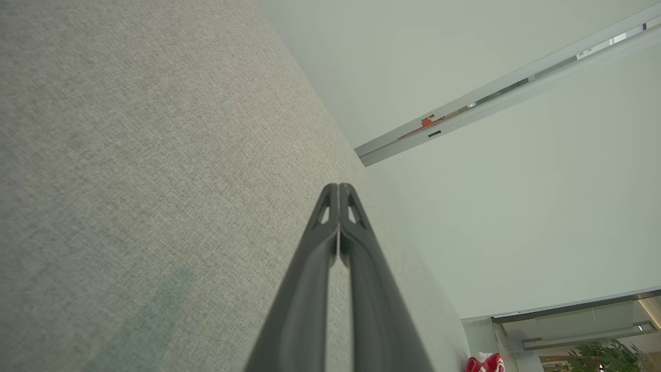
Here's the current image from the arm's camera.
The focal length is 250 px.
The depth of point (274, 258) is 203 millimetres.
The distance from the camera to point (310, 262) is 67 millimetres.
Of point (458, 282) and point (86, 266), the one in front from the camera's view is point (86, 266).
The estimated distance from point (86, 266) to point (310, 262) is 121 millimetres.
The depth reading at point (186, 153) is 172 millimetres.
